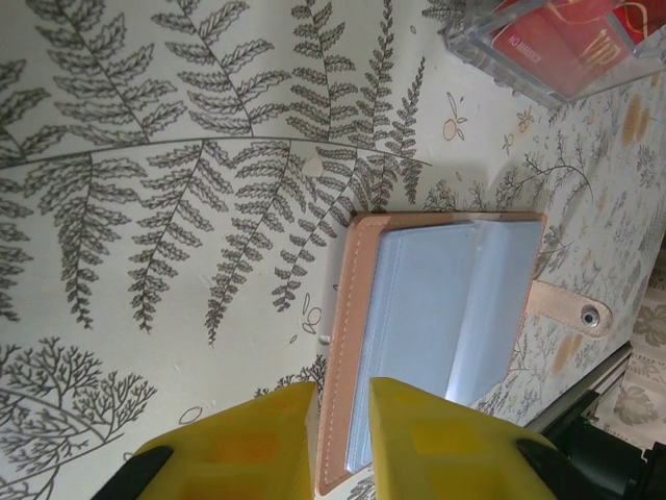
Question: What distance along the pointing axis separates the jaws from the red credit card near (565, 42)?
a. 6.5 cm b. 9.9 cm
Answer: b

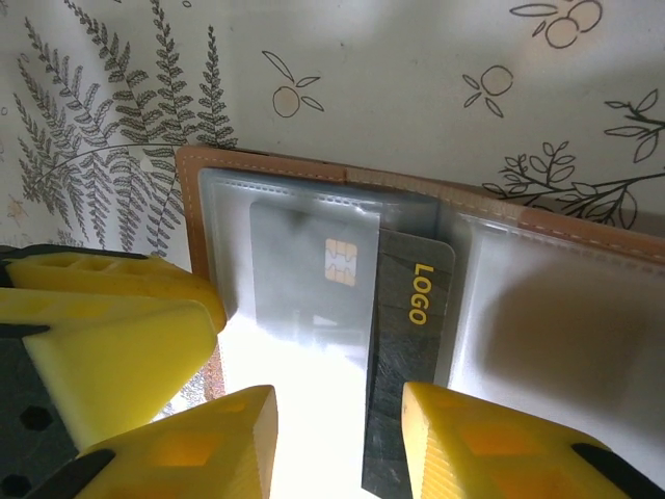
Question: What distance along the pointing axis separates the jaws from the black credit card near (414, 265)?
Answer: 1.0 cm.

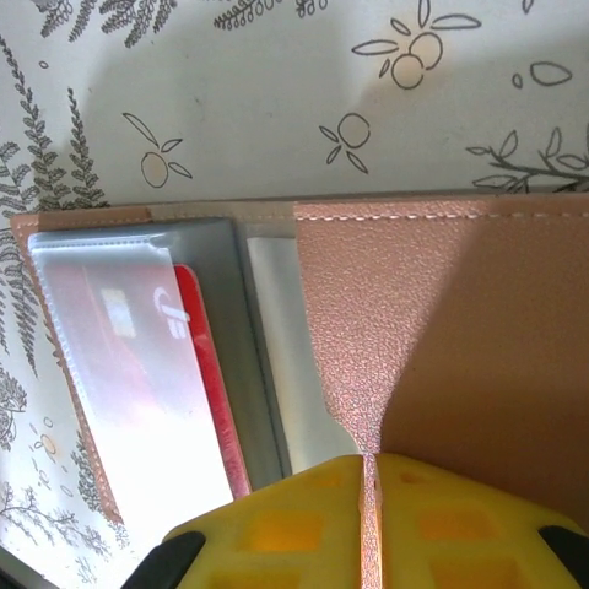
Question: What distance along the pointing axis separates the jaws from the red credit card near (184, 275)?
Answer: 1.3 cm.

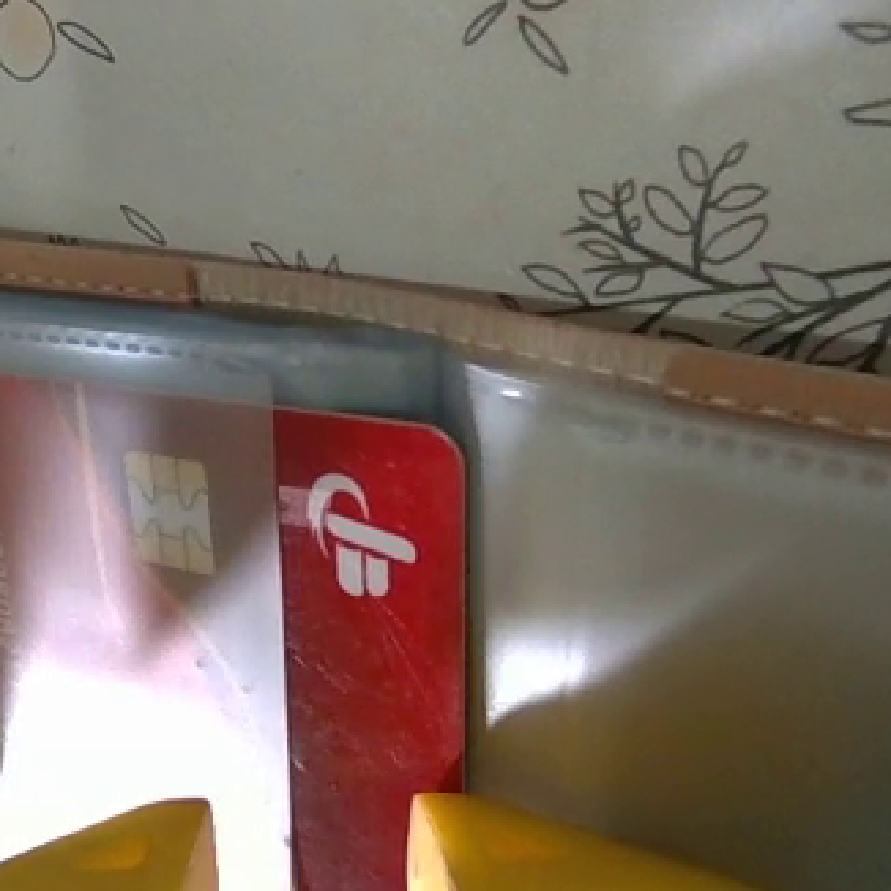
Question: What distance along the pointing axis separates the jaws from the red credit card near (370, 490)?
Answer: 0.7 cm.

